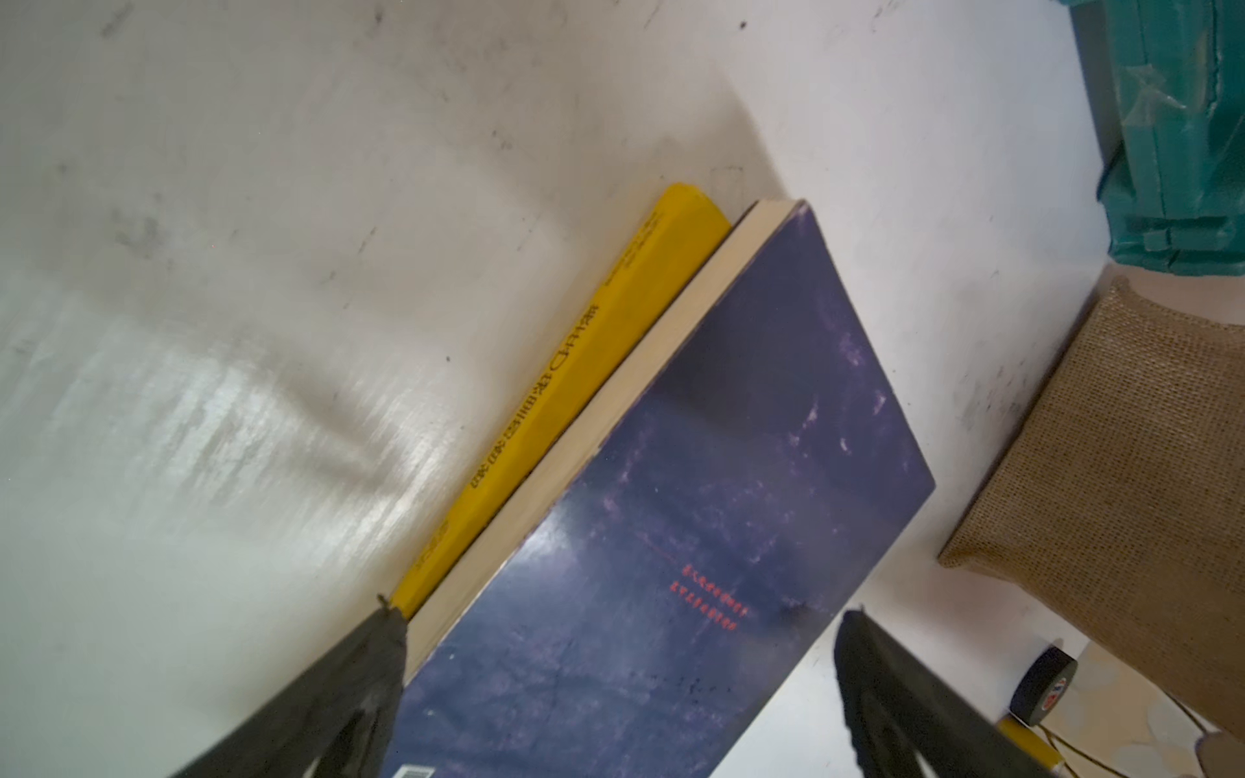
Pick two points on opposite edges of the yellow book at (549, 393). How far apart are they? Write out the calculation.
True span ≈ 12.0 cm
Edges: (424, 548), (708, 198)
Apparent span = √((708 − 424)² + (548 − 198)²) = 451 px
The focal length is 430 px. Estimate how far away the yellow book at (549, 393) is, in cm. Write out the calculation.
Depth = focal length × true span / apparent span = 430 × 12.0 / 451 = 11.4 cm
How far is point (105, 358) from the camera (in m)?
0.085
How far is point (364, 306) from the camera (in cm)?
10.1
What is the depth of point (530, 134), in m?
0.104
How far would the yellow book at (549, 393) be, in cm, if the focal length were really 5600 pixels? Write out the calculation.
Depth = focal length × true span / apparent span = 5600 × 12.0 / 451 = 149.0 cm
